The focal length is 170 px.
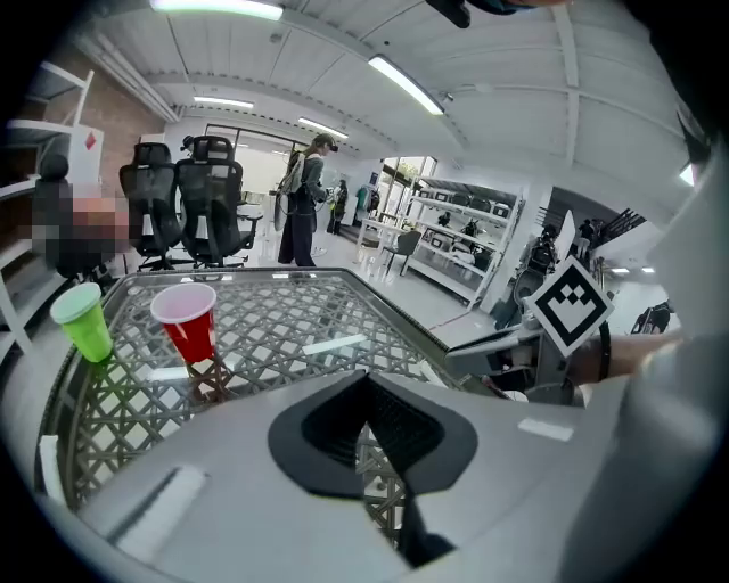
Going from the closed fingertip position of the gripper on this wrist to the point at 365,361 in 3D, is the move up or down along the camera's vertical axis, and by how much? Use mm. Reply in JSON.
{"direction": "down", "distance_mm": 64}

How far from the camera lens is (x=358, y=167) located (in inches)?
177.36

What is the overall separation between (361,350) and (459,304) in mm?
2728

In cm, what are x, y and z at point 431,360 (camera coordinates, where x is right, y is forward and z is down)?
(12.5, 29.1, 13.3)

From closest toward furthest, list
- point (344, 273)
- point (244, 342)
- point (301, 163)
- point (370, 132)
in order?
point (244, 342) < point (344, 273) < point (301, 163) < point (370, 132)

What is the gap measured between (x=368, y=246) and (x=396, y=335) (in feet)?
14.34

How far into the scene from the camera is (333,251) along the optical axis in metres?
3.30

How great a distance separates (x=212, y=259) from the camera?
99.2cm

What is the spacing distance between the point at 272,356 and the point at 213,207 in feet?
4.20

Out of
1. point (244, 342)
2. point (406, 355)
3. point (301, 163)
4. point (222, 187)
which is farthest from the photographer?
point (301, 163)

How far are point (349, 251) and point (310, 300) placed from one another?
331.1 centimetres

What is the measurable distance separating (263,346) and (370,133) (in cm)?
484.0

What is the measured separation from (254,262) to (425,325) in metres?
2.17

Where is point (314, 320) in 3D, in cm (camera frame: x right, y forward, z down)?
(-9.2, 31.7, 6.2)

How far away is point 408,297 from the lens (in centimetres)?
224.7

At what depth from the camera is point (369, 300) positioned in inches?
17.31

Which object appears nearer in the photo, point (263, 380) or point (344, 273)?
point (263, 380)

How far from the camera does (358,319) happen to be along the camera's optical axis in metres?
0.35

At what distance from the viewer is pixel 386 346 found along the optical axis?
0.30 meters

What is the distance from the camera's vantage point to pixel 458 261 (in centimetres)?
253.4

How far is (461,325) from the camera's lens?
1.95m

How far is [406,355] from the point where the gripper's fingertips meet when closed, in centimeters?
20.6

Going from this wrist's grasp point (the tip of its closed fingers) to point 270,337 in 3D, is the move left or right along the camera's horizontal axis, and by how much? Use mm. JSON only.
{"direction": "left", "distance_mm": 156}

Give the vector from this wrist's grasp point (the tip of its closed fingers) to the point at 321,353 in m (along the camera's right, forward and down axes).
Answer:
(-0.072, 0.144, 0.049)

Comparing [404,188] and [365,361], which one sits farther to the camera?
[404,188]

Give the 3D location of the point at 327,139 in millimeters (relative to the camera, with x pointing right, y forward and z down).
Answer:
(-375, 1459, -1571)
